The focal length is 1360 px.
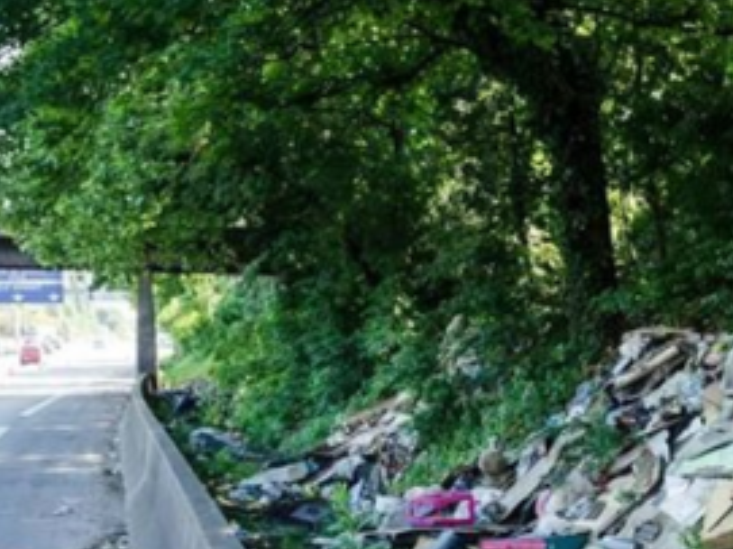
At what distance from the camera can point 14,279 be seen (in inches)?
2682

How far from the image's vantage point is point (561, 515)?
33.1ft

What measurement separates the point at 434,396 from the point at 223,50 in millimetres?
4826

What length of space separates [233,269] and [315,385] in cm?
468

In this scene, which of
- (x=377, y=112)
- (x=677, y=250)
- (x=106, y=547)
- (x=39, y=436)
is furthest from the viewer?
(x=39, y=436)

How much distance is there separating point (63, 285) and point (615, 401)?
188 ft

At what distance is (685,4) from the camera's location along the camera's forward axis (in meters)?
14.4

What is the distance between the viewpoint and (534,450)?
1229 cm

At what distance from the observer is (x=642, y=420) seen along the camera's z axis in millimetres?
11104

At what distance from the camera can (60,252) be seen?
25723 mm

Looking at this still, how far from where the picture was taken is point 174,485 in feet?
30.0

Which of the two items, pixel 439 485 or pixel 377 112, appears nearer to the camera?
pixel 439 485

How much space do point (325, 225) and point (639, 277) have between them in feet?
26.3

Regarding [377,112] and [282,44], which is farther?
[377,112]

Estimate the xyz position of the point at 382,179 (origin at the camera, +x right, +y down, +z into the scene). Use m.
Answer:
(0.29, -1.41, 21.13)

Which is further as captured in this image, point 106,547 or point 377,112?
point 377,112

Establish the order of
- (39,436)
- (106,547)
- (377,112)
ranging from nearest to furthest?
(106,547) → (377,112) → (39,436)

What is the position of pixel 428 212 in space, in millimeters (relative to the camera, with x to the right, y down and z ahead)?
(961, -926, 20859)

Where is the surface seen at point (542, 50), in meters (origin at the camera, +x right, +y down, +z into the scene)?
(1.89, -2.40, 14.79)

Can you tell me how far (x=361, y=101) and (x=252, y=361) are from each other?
26.9 ft

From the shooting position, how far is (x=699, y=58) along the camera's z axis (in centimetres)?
1473

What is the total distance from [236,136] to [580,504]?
1010cm

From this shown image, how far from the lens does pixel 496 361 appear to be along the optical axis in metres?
15.6
